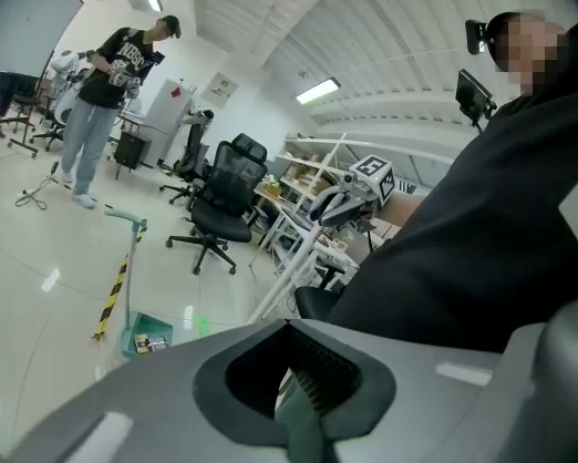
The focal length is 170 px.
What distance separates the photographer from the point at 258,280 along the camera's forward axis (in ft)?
5.532

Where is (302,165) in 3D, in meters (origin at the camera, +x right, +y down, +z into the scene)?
(0.241, -1.141, 2.789)

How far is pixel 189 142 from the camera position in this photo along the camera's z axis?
6.166ft

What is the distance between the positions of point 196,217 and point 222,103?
3056mm

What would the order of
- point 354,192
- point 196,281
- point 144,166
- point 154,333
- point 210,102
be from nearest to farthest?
point 354,192 → point 154,333 → point 196,281 → point 144,166 → point 210,102

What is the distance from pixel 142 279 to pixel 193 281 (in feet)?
1.217

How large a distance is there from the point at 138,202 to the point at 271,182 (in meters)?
1.734

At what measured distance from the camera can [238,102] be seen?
2878 mm

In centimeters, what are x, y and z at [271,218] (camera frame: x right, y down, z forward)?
(-29.9, -22.5, 290.3)

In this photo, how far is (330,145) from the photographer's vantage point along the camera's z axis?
2.596m

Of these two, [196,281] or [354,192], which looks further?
[196,281]

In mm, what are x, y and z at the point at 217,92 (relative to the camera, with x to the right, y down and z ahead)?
(-1375, -2769, 2618)

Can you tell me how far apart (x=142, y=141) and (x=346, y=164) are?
136.65 inches

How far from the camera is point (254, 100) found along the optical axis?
2993 mm

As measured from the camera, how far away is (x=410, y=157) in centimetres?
138.7

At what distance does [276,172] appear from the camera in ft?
8.167

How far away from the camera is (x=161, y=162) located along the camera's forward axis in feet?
8.995

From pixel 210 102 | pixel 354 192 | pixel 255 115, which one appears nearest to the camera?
pixel 354 192

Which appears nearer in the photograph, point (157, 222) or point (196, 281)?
point (196, 281)

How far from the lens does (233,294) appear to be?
4.250 feet

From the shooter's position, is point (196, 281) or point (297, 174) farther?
point (297, 174)

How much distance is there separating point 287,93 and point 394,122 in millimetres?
2415

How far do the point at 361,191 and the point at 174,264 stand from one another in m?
1.383
